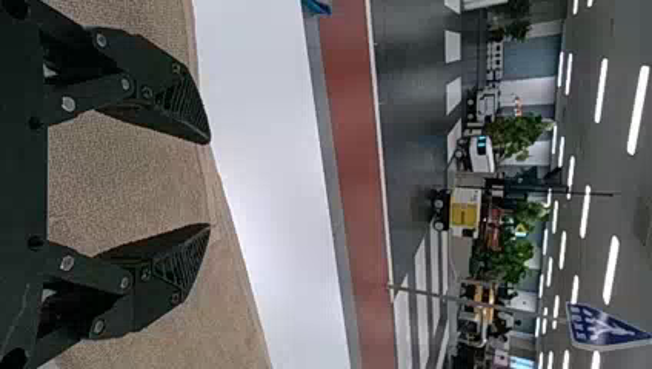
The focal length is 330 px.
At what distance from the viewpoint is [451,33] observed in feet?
20.849

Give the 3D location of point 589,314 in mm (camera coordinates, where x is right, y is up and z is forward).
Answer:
(2136, -1066, 2671)

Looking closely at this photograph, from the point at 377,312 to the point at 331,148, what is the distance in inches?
77.27

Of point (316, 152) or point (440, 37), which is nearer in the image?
point (316, 152)

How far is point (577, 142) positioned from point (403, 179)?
7169 mm

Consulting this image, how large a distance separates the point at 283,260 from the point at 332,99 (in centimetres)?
206.8

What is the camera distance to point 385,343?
3595mm

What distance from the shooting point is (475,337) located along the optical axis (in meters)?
7.365

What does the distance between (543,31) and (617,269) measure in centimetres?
993.6

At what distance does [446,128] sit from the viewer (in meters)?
6.223

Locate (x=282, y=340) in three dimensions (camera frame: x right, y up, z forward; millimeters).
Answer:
(-59, -211, 444)

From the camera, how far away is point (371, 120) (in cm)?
304.5

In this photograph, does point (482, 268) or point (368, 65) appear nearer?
point (368, 65)

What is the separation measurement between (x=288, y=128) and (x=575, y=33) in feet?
39.697

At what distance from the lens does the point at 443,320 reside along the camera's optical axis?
6.359 metres

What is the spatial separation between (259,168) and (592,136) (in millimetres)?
8975

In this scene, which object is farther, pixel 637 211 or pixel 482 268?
pixel 482 268

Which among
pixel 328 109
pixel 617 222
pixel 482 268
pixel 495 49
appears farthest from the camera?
pixel 495 49

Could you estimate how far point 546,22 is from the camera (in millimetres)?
11825

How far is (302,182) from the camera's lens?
18.21 inches

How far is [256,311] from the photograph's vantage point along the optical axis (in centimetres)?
37.7

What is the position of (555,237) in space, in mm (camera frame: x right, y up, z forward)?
(7219, -1714, 10375)

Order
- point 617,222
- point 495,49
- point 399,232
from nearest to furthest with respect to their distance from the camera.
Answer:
point 399,232 < point 617,222 < point 495,49
